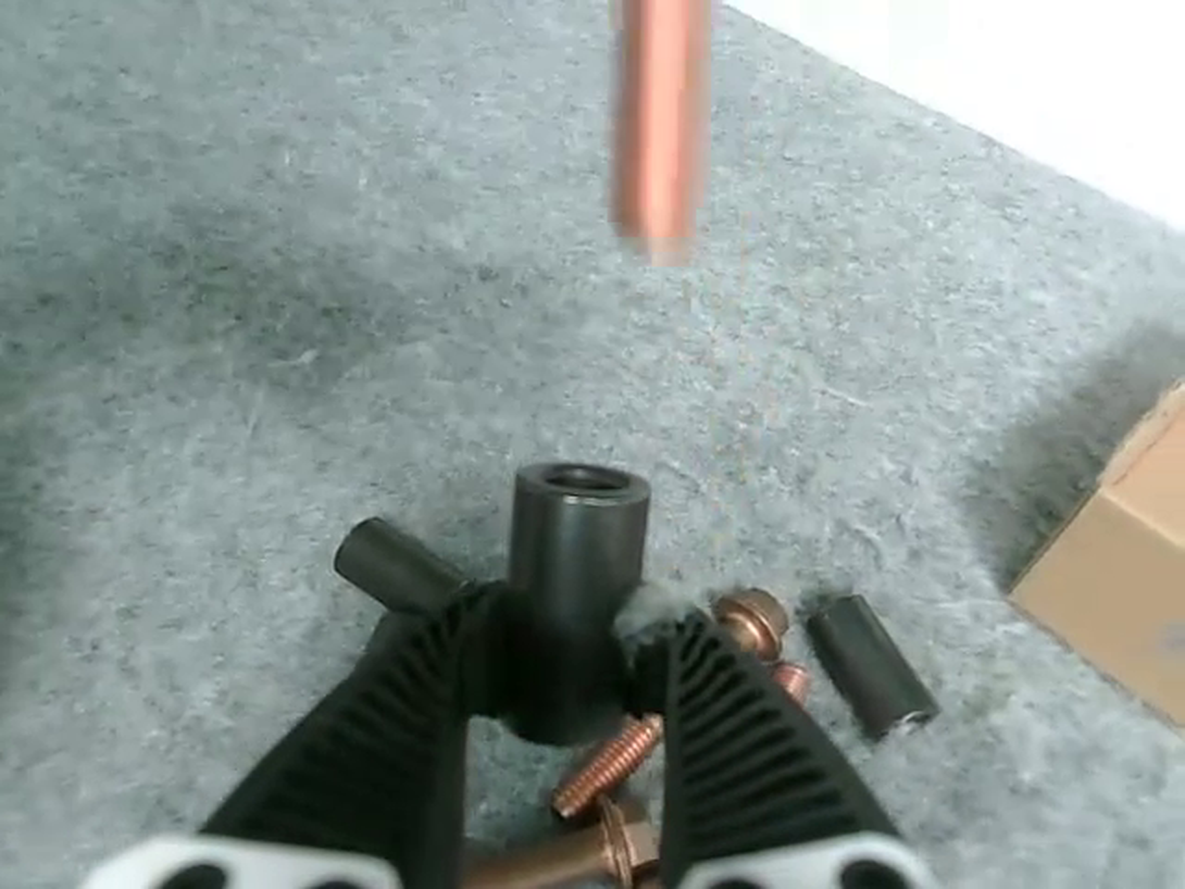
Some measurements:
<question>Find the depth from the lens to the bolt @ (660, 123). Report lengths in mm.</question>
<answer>88 mm.</answer>
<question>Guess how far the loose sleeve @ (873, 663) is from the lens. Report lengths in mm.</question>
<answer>The depth is 208 mm.</answer>
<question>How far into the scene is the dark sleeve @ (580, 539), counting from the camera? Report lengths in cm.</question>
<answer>10.8 cm or so.</answer>
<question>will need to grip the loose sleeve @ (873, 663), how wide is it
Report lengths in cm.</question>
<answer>Somewhere near 1.9 cm.</answer>
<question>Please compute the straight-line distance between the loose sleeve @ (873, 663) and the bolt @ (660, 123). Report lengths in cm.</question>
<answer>Approximately 16.0 cm.</answer>
